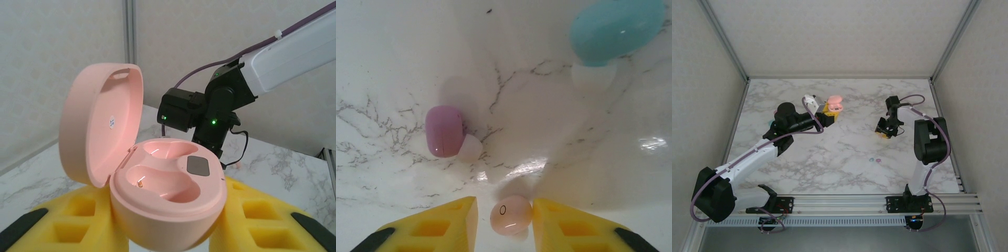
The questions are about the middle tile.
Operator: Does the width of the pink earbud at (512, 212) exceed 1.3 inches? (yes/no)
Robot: no
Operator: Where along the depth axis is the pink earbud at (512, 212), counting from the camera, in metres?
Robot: 0.090 metres
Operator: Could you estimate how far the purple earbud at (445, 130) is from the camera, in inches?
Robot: 3.0 inches
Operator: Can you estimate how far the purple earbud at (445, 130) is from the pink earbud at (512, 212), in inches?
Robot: 1.8 inches
